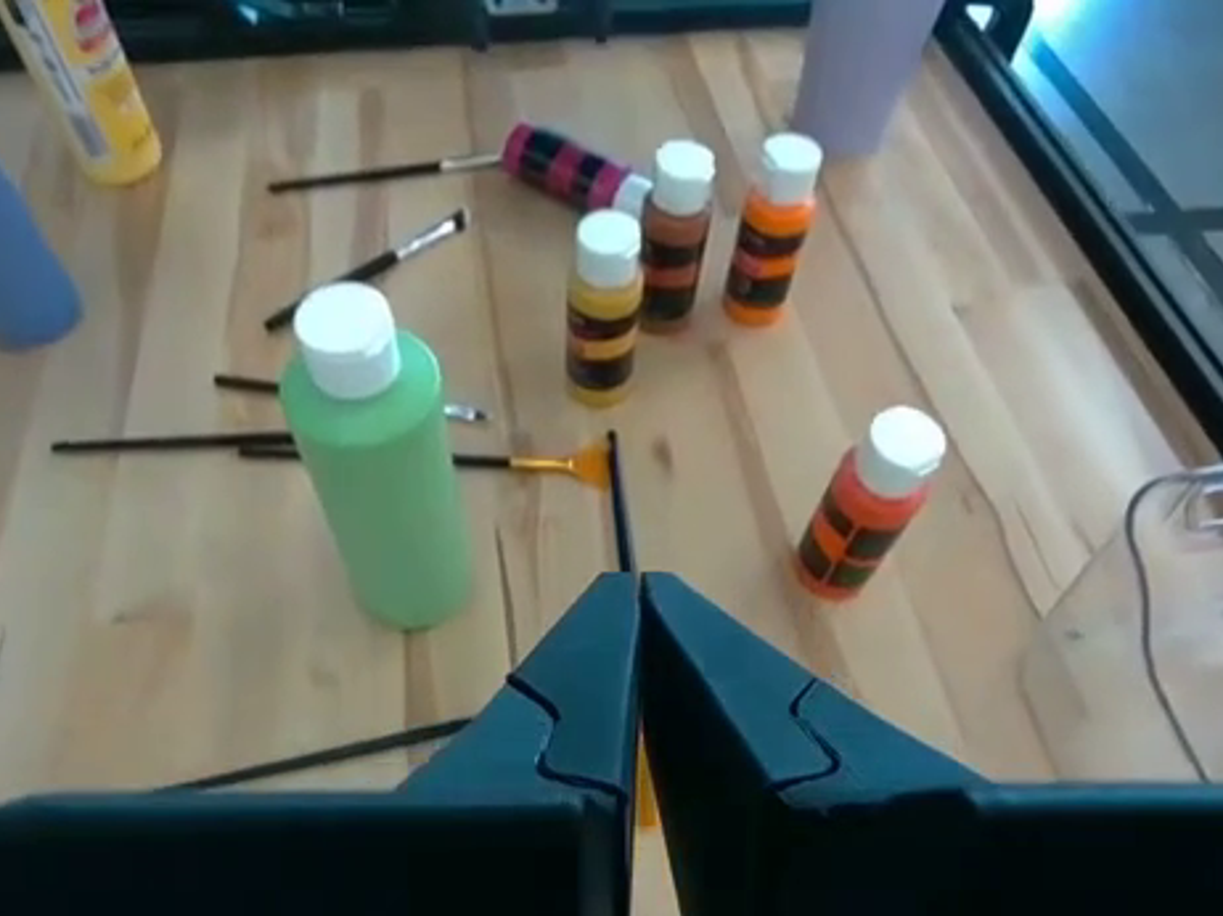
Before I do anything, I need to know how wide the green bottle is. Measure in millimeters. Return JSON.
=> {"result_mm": 45}
